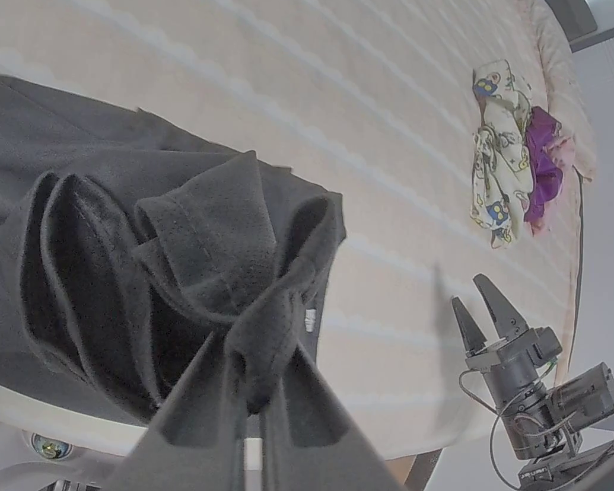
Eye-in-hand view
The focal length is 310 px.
How far is the spot at 283,74 from me, looking through this camera? 26.0 centimeters.
How far is the spot at 185,34 from me, looking through this camera? 20.3 centimeters.
How far is the spot at 199,95 from me, looking through this camera? 21.6 centimeters.
How far is the spot at 60,245 from me, looking through this camera? 15.2 centimeters.
How far is the spot at 171,39 from me, looking through this camera? 19.6 centimeters.
How far is the spot at 375,106 from me, looking through this camera? 33.3 centimeters.
Depth estimate for the spot at 136,53, please. 18.2 centimeters.
Report the point-to-point distance between the spot at 375,106 and the spot at 171,39. 23.6 centimeters.
